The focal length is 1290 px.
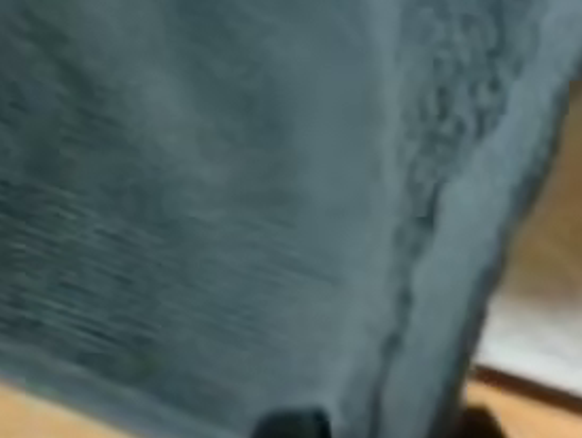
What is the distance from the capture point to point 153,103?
0.167 m

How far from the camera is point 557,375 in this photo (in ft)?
0.790

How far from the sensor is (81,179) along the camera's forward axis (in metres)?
0.171

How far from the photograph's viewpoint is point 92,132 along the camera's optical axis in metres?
0.171

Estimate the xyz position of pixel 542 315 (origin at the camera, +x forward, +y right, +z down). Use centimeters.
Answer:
(23.8, 4.6, 1.8)

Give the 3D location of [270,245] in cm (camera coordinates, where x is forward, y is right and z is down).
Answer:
(16.3, -0.3, 0.3)

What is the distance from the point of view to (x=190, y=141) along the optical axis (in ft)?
0.544

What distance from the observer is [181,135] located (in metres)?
0.166

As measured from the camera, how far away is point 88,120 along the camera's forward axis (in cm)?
17.1

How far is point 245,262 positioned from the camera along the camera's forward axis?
6.47 inches

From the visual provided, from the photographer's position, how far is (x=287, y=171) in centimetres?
16.1
